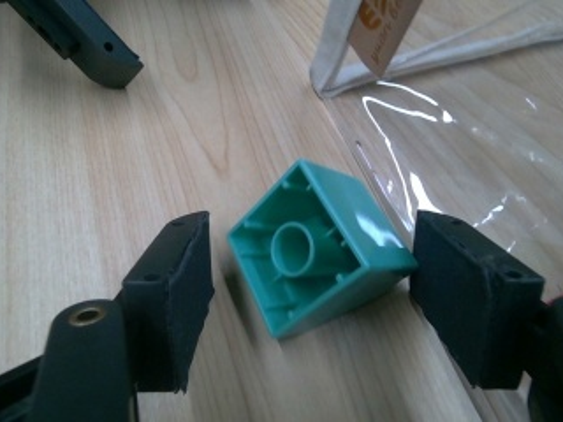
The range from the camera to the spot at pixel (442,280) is 7.9 centimeters.
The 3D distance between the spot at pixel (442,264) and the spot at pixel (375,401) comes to 4.0 centimeters.
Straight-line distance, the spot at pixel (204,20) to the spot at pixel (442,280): 15.5 centimeters.
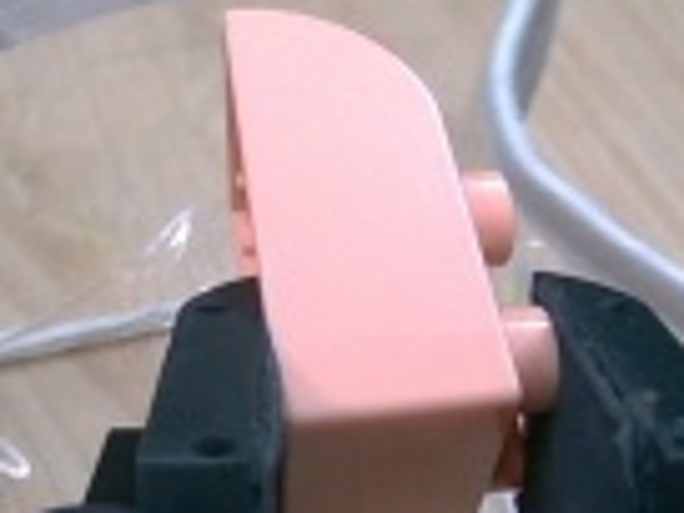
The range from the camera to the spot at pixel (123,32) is 47.0 centimeters.
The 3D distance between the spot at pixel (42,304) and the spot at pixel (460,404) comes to 30.2 centimeters.
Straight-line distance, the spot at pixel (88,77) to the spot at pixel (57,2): 21.7 centimeters.
